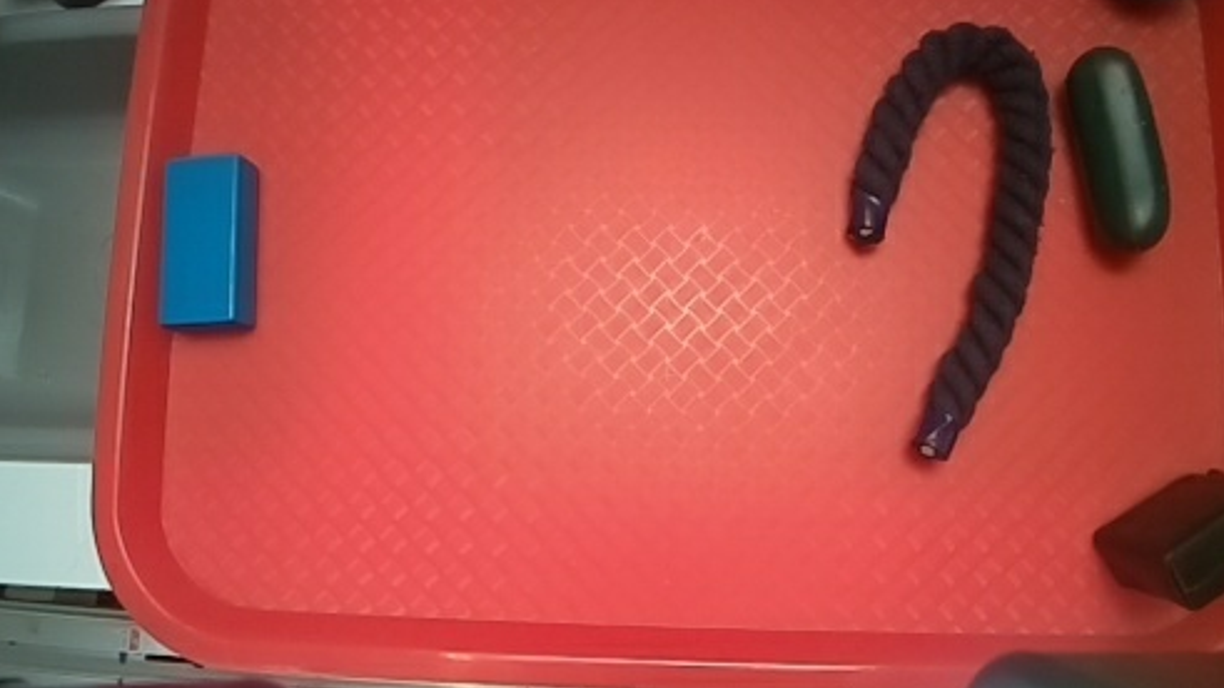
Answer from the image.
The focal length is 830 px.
> Planning a pinch grasp: is the dark grey capsule narrower than the 0.04 m finger gap?
yes
> Planning a pinch grasp: is the blue block narrower than the 0.077 m finger gap?
yes
> How far does the dark grey capsule lie from the point of view of this shot, in meters?
The dark grey capsule has a depth from the camera of 0.276 m.
> Tell which is farther away: the black box or the blue block.
From the camera's viewpoint, the farther of the black box and the blue block is the blue block.
> the depth at the tray, in meters?
The tray lies at roughly 0.283 m from the camera.
